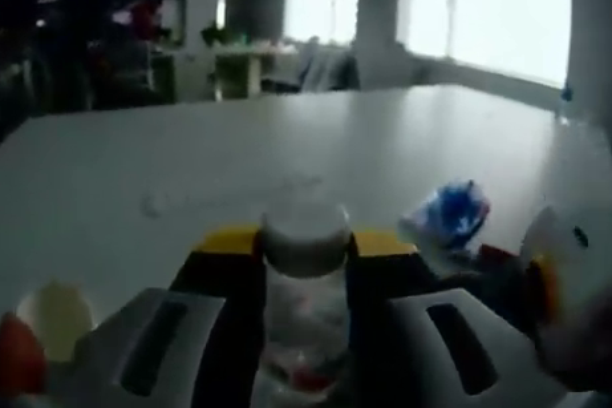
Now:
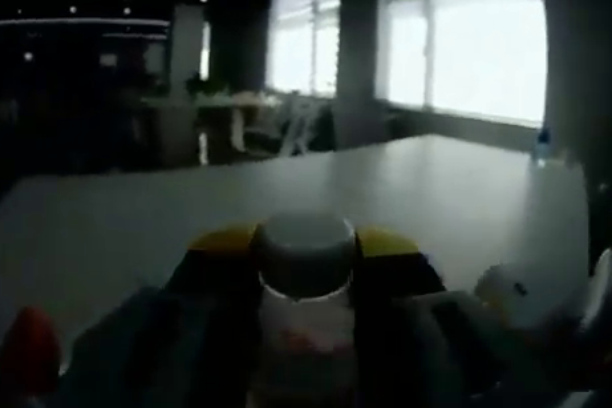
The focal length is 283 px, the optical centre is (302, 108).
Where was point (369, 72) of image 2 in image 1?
[390, 22]
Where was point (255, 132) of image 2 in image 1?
[273, 79]
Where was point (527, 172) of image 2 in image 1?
[551, 129]
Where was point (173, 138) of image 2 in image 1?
[188, 87]
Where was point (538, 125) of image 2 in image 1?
[560, 84]
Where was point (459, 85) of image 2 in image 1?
[482, 38]
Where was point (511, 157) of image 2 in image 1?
[534, 113]
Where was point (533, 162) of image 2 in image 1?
[556, 120]
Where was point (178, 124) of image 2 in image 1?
[193, 73]
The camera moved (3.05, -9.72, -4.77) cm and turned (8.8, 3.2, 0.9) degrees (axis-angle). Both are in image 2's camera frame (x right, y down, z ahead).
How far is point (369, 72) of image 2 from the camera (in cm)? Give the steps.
In image 1: (390, 22)
Lens distortion: too large to triangulate
Depth ≈ 295.8 cm
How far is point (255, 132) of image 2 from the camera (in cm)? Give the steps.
In image 1: (273, 79)
Lens distortion: small
With the camera's turn undone = (273, 79) rotated by (-8.8, -3.2, -0.9) degrees = (257, 123)
Shift in y = 123 - 132 = -9 px, too small to triangulate
Depth ≈ 304.3 cm
